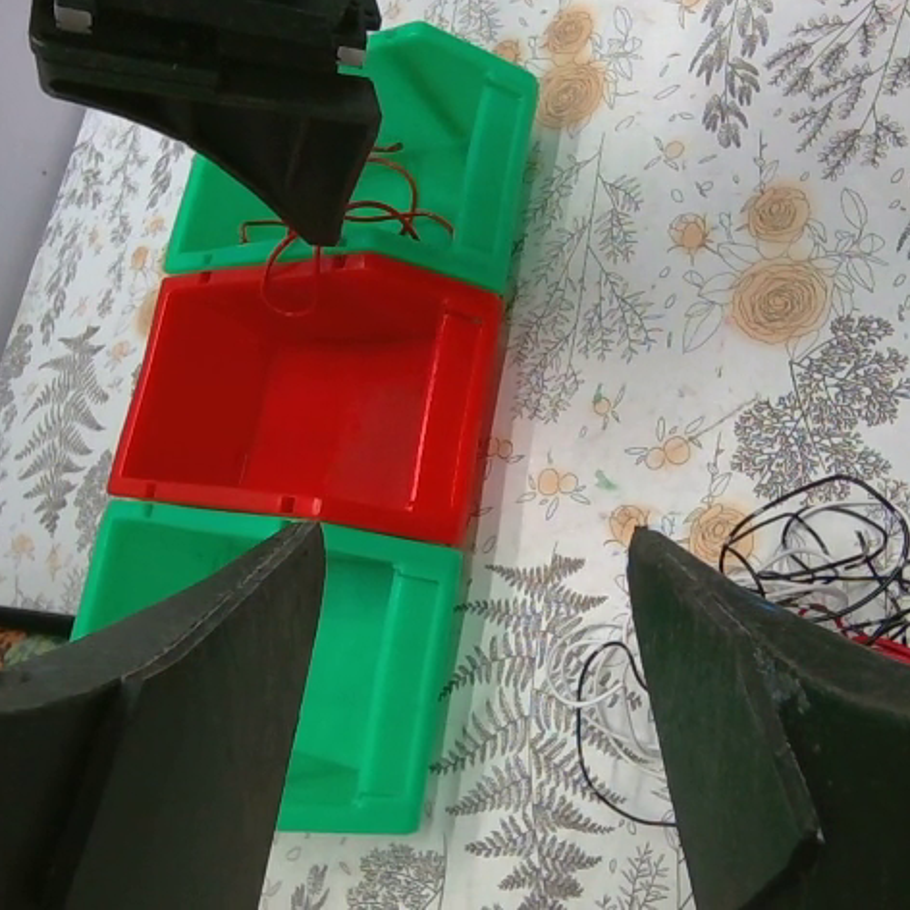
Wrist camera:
**depth of the red tray seen at (328,398)**
Roughly 16.9 inches.

**For a 3 inches opening, is the red tray seen at (328,398) narrow enough? (Y/N)**
N.

**depth from camera for the green tray seen at (371,712)**
Roughly 12.5 inches.

